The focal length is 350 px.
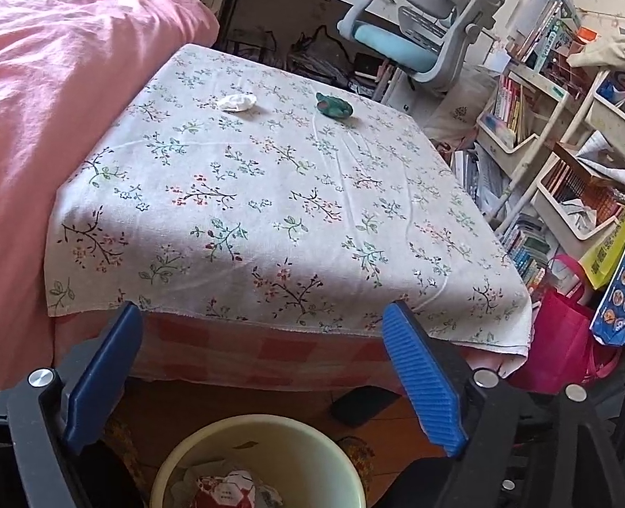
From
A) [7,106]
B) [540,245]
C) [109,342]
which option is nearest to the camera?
[109,342]

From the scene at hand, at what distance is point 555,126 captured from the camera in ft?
2.741

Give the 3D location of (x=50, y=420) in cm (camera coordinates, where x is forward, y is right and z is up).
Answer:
(5.5, -5.4, -3.9)

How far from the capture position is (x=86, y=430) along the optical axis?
6.2cm

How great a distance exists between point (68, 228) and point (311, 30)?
6.178 ft

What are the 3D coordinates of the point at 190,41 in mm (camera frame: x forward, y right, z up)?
(595, -238, 430)

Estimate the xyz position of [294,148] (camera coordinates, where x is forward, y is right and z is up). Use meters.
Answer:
(0.411, -0.021, 0.126)

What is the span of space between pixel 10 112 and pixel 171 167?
0.516 ft

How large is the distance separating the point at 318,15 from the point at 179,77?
1582 millimetres

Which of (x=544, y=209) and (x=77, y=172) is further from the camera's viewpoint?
(x=544, y=209)

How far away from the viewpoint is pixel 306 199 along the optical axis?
1.127 feet

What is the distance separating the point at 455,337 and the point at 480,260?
9.3 centimetres

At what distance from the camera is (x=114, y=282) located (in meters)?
0.248

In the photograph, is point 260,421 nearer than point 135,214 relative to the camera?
No

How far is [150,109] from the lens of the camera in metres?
0.340

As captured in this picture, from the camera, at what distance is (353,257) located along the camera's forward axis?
0.303m

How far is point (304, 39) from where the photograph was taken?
63.84 inches

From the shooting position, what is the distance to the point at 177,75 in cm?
43.2

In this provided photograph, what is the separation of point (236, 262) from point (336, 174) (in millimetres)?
195

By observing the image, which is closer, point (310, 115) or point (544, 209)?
point (310, 115)

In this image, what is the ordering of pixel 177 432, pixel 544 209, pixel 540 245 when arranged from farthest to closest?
pixel 540 245 > pixel 544 209 > pixel 177 432

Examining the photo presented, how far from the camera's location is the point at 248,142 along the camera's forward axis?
1.231 ft
